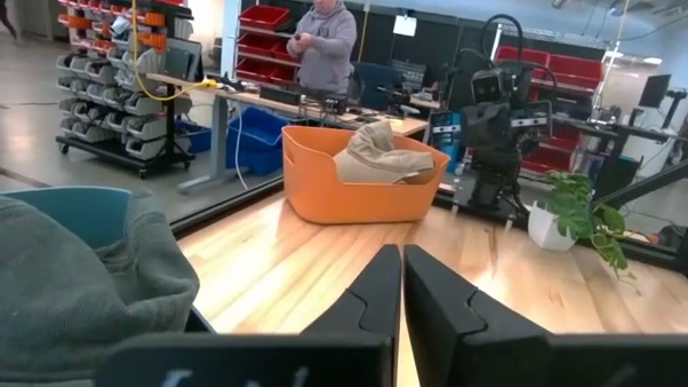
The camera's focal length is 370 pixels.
Which direction, left or right, aligns the end effector with the hat at pixel (87,298)?
left
What is the vertical displacement of the hat at pixel (87,298) from the gripper axis in the gripper frame? Don't use digits.
four centimetres down
What's the along-axis gap between the gripper tips and the hat at pixel (87,298)? Don't use digits.
three centimetres
